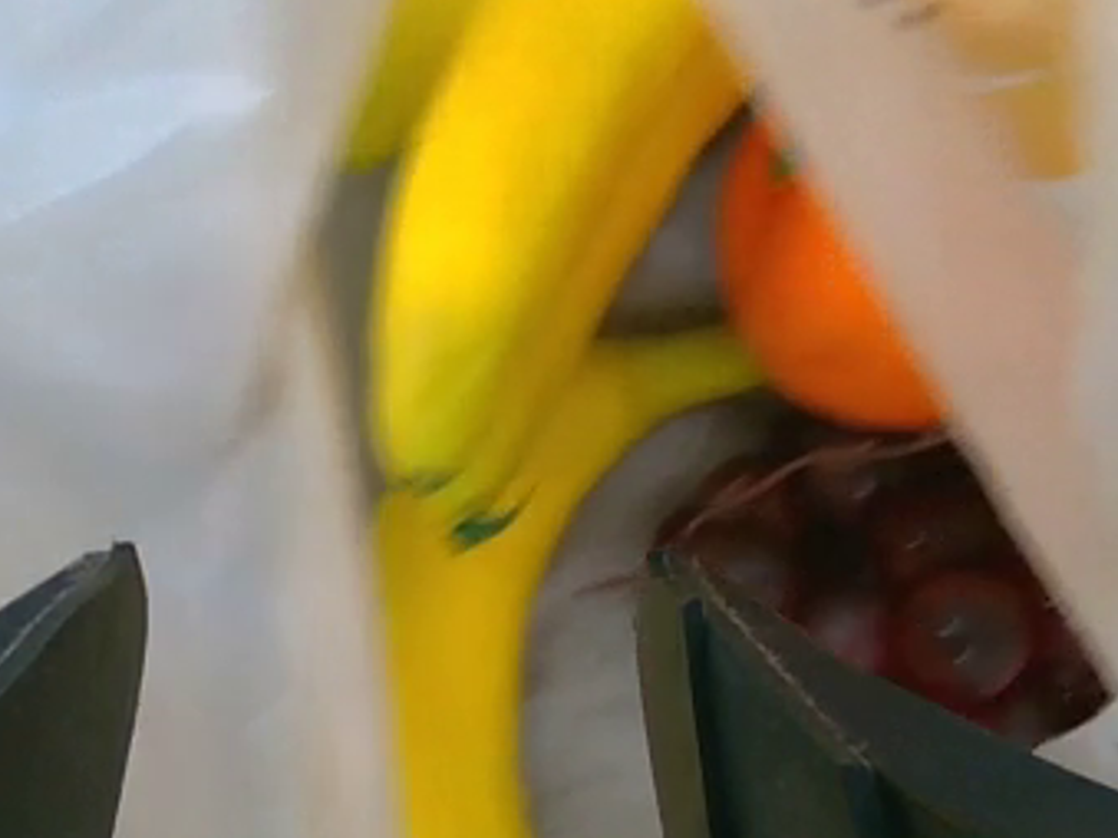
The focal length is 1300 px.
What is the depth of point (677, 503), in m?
0.261
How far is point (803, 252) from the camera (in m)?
0.216
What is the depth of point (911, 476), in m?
0.230
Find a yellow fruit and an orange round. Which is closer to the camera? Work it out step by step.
Yellow fruit: pixel (460, 602), depth ≈ 24.1 cm
Orange round: pixel (803, 308), depth ≈ 21.8 cm
Compare the depths: 21.8 < 24.1
Closer: orange round
